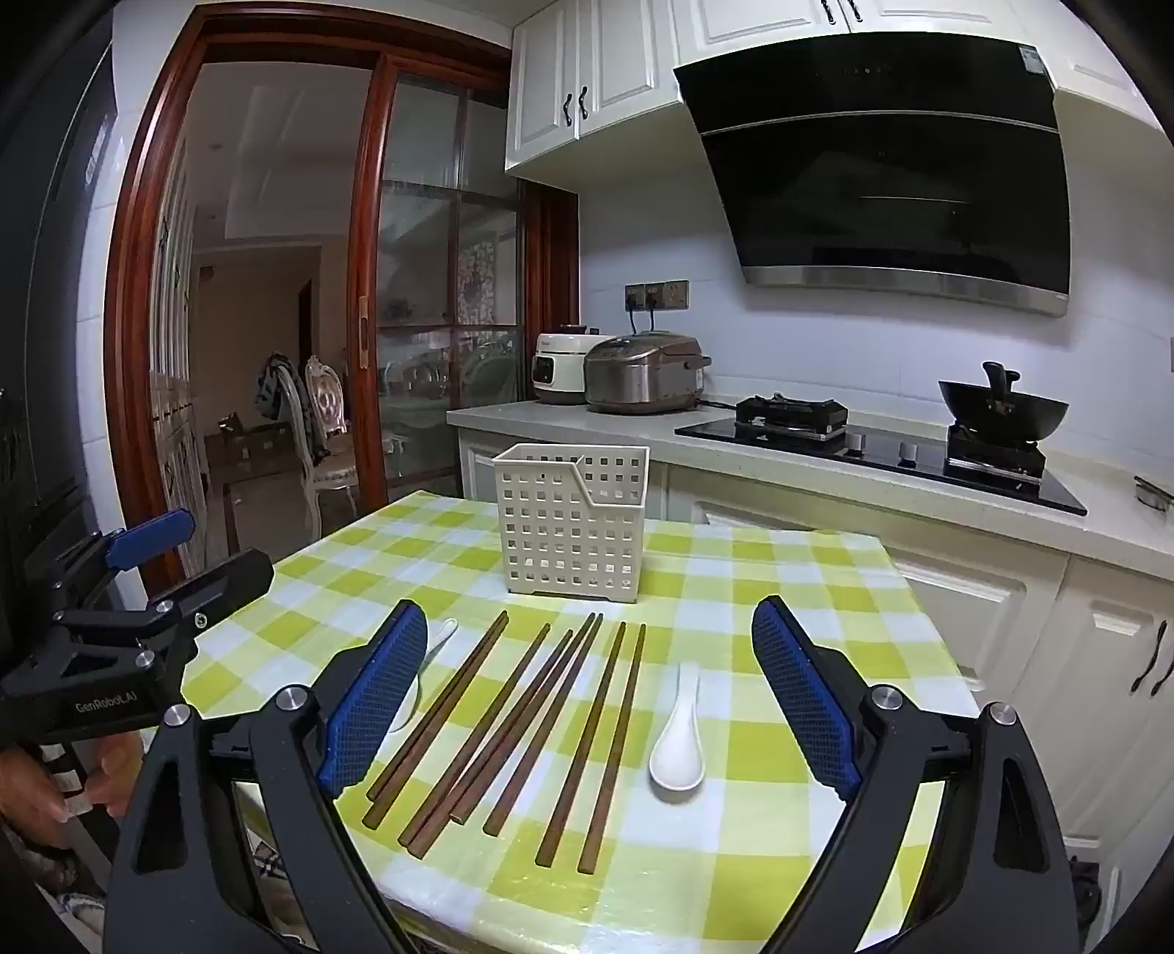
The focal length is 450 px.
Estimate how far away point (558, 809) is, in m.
0.219
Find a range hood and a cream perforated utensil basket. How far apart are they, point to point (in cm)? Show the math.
Range hood: pixel (870, 160), depth ≈ 65.6 cm
Cream perforated utensil basket: pixel (569, 501), depth ≈ 43.4 cm
Gap across the image ≈ 96.5 cm
Depth gap = 65.6 - 43.4 = 22.2 cm
Straight-line distance = √(gap across the image² + depth gap²) = √(96.5² + 22.2²) = 99.0 cm
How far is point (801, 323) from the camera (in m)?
1.115
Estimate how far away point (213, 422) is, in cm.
383.9
